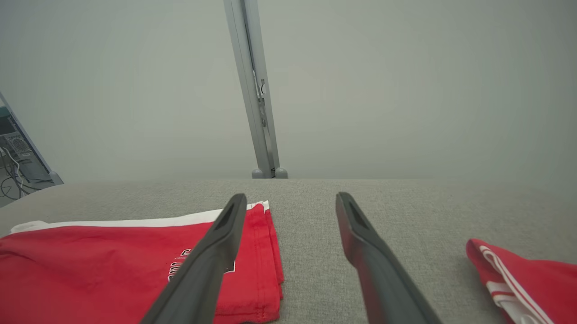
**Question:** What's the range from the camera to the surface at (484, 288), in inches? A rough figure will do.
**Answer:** about 7 inches

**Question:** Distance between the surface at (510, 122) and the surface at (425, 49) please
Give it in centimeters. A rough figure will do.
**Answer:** about 27 centimeters

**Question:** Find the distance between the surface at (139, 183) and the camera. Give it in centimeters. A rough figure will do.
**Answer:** about 46 centimeters

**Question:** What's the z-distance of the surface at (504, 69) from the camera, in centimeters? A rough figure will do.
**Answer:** about 46 centimeters

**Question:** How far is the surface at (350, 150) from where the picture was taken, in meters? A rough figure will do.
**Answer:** about 0.63 meters

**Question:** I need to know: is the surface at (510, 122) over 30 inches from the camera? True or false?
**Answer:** false

